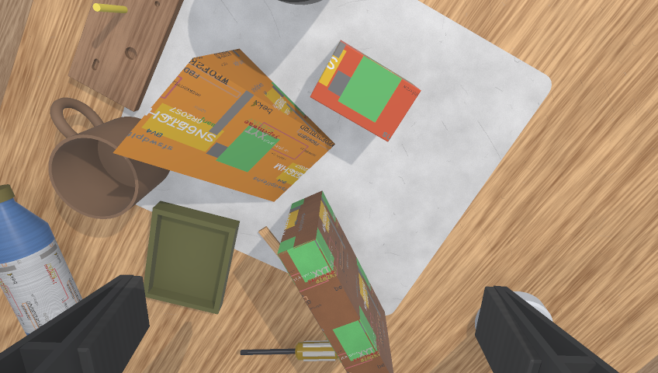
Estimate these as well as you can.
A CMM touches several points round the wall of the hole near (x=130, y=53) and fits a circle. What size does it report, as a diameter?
About 12 mm.

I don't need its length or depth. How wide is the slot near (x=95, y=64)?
About 5 mm.

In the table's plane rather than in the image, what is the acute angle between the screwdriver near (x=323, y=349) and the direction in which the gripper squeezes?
About 6 degrees.

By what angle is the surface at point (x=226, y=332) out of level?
About 0 degrees.

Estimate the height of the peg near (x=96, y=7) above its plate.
About 47 mm.

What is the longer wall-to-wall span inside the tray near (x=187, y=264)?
About 111 mm.

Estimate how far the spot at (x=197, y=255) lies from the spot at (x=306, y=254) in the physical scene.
About 192 mm.

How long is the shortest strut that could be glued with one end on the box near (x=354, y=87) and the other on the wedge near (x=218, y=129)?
About 26 mm.

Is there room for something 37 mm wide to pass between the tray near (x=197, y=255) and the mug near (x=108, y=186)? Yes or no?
No.

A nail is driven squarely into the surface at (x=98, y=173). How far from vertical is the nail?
About 90 degrees.

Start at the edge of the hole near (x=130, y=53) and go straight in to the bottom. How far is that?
About 6 mm.

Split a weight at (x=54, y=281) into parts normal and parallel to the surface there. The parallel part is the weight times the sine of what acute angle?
About 70 degrees.

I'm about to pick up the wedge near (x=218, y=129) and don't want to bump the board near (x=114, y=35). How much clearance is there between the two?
About 41 mm.

